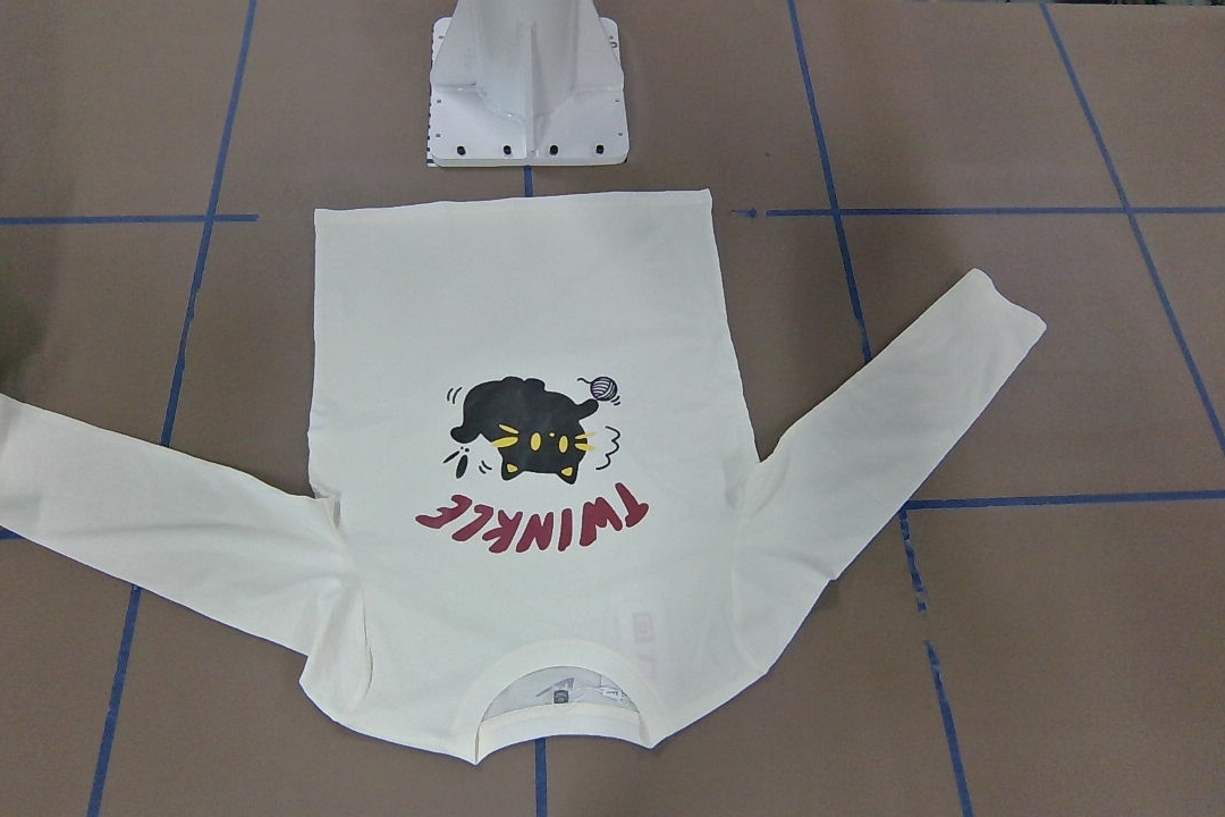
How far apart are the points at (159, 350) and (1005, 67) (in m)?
1.21
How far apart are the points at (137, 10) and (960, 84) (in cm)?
118.4
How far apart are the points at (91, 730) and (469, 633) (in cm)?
35.5
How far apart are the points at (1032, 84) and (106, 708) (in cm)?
139.4
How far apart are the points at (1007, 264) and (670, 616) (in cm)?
64.4
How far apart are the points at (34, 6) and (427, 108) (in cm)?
59.1
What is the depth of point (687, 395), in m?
0.90
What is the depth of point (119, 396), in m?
0.87
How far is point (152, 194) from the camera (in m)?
0.98
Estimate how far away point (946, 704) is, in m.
0.77
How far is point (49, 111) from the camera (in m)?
1.03
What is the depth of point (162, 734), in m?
0.73
